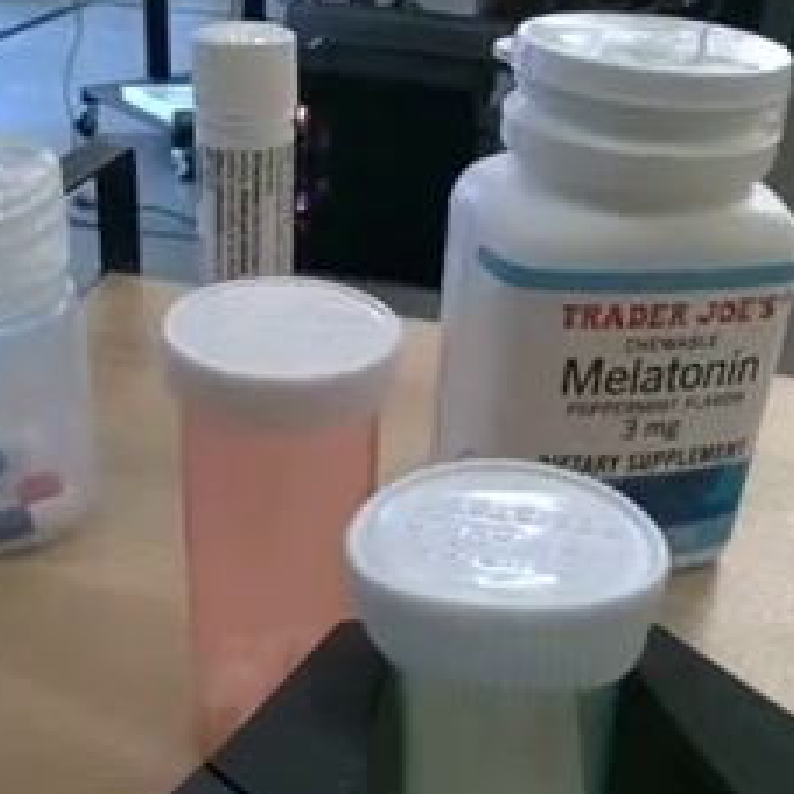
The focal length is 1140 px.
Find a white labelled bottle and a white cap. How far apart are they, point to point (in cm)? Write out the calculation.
White labelled bottle: at (246, 50), depth ≈ 19.5 cm
White cap: at (512, 557), depth ≈ 9.4 cm
Gap in the image plane ≈ 8.7 cm
Depth gap = 19.5 − 9.4 = 10.1 cm
Straight-line distance = √(gap in the image plane² + depth gap²) = √(8.7² + 10.1²) = 13.3 cm
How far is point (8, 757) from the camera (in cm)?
15.1
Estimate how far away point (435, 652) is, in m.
0.091
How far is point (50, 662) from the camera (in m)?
0.167
